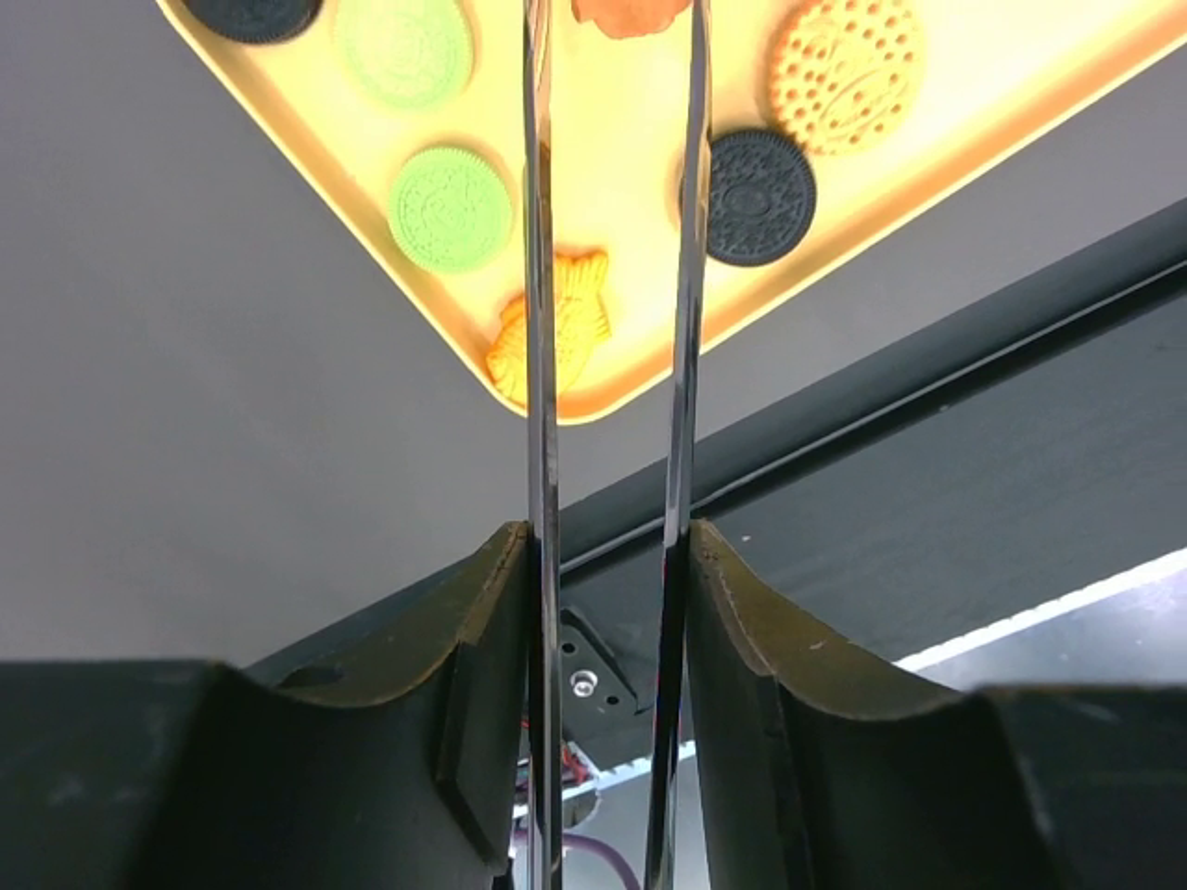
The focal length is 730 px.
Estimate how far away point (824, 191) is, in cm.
25.3
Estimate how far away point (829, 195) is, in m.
0.254
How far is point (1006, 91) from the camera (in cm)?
23.6
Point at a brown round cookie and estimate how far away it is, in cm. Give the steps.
Position in the image: (846, 63)
Edges: (770, 76), (920, 76)
Span in the image = 920 - 770 = 150 px
True span: about 4.7 cm
Depth = focal length * true span / span in the image = 730 * 4.7 / 150 = 22.9 cm
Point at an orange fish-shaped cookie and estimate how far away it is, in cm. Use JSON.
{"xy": [579, 277], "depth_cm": 26.1}
